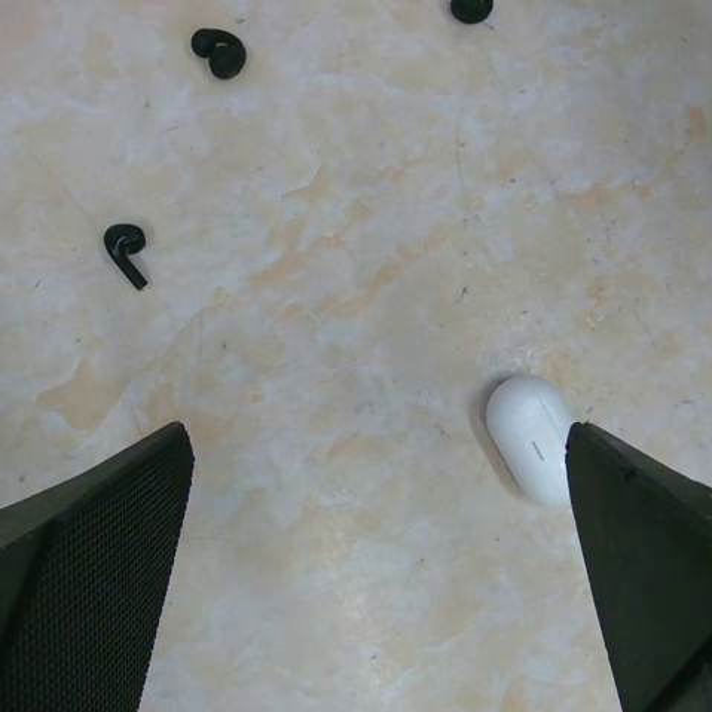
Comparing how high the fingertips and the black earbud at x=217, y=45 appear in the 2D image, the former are lower.
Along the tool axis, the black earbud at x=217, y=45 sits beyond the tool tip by 235 mm.
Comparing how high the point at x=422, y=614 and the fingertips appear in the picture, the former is lower.
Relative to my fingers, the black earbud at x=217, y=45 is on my left.
